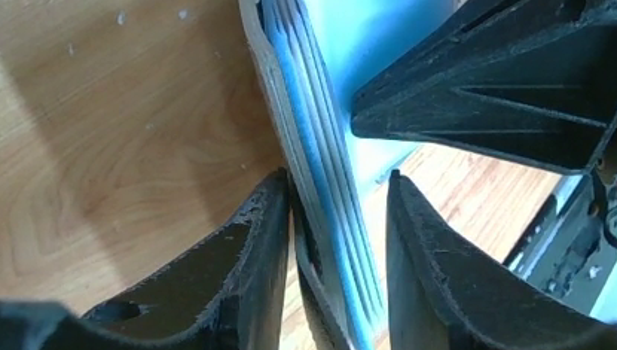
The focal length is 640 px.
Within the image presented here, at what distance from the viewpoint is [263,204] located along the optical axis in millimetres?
119

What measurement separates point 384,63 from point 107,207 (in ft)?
0.336

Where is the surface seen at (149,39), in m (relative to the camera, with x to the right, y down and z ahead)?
(-0.041, -0.035, 0.165)

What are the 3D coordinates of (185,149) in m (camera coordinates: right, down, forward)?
(-0.034, -0.007, 0.181)

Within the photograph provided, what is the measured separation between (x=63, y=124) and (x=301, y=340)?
0.120 metres

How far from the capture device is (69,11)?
149mm

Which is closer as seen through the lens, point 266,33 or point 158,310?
point 158,310

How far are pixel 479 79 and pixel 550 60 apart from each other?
2.2 cm

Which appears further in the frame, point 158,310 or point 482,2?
point 482,2

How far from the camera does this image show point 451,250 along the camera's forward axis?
0.320 ft

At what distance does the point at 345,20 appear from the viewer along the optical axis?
20.2 cm

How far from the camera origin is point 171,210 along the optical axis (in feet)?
0.597

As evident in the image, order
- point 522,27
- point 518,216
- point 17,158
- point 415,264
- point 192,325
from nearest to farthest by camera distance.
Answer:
point 192,325 → point 415,264 → point 17,158 → point 522,27 → point 518,216

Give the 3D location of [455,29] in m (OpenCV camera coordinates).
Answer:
(0.046, -0.045, 0.194)

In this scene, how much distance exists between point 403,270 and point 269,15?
0.099m

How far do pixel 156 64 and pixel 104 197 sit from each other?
36 millimetres

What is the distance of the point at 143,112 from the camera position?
16.9cm

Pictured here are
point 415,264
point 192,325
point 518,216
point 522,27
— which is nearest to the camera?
point 192,325

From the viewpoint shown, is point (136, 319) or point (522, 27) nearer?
point (136, 319)

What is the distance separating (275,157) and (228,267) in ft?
0.380

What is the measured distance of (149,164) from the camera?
0.173 metres

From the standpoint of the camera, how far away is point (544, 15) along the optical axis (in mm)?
170

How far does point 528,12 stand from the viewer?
17.5 centimetres
